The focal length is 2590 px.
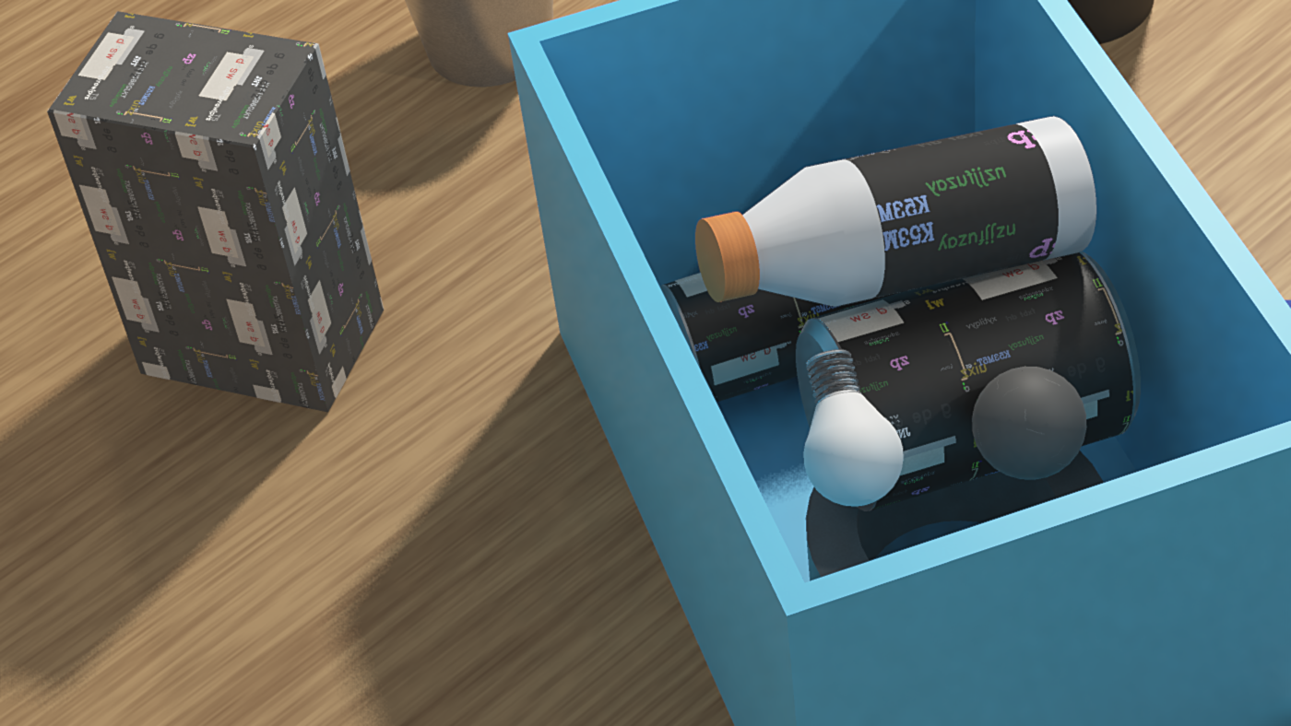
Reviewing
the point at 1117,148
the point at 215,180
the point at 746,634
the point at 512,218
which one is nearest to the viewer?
the point at 746,634

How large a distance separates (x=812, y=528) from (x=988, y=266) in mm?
121

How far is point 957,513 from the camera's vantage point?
3.358 feet

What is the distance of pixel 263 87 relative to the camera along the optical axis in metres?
1.008

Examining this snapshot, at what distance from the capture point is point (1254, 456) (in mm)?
822

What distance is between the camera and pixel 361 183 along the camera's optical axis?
1.194 m

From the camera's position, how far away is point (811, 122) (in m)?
1.067

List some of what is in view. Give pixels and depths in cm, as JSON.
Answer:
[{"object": "bulb", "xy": [847, 436], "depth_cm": 88.8}, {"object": "ball", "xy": [1029, 423], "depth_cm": 89.1}]

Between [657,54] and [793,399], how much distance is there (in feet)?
0.527

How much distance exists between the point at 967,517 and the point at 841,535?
0.079 m

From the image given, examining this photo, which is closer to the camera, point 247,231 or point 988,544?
point 988,544

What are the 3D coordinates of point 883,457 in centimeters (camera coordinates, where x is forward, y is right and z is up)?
(88.8, 8.2, -3.2)

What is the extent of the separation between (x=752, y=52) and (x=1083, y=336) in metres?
0.189

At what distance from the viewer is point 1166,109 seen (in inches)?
46.37

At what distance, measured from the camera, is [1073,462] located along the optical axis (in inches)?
38.57

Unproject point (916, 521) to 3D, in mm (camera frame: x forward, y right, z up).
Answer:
(1023, 107, -63)

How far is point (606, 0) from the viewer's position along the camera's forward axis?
126.6cm

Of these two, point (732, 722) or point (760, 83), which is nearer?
point (732, 722)
